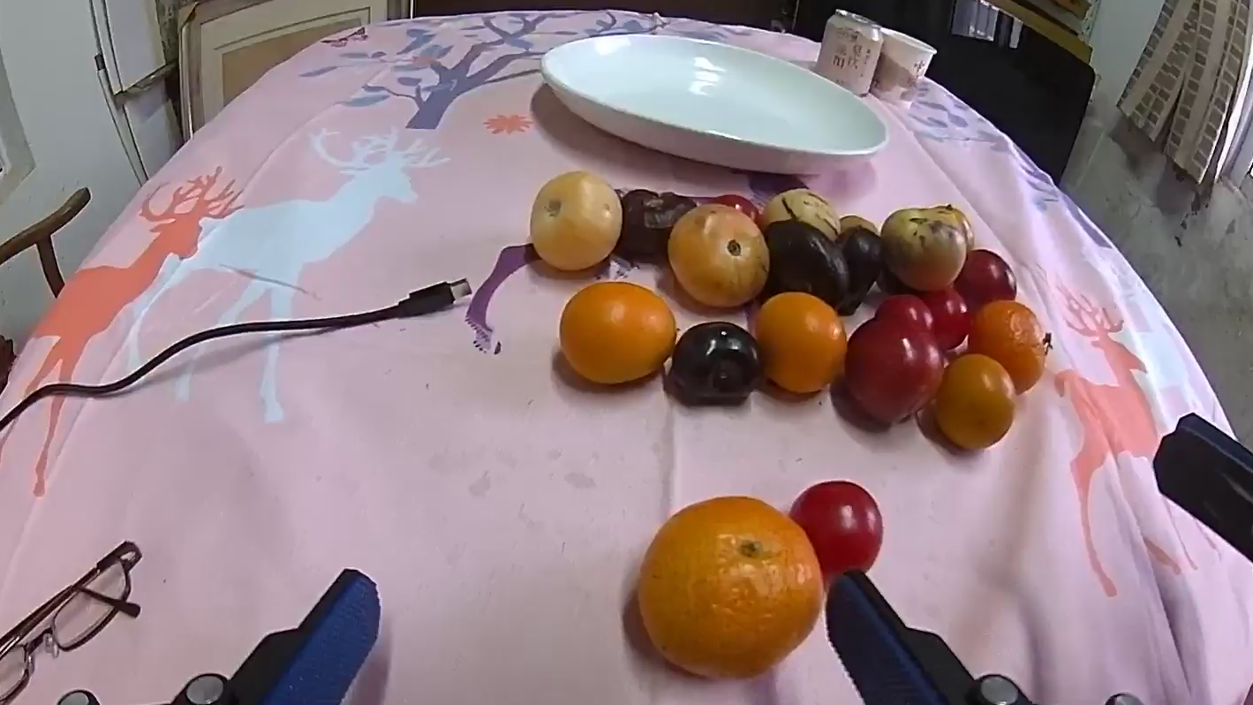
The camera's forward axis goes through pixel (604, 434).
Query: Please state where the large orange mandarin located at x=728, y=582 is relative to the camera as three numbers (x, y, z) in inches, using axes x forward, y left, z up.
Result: (4.6, -1.1, -1.4)
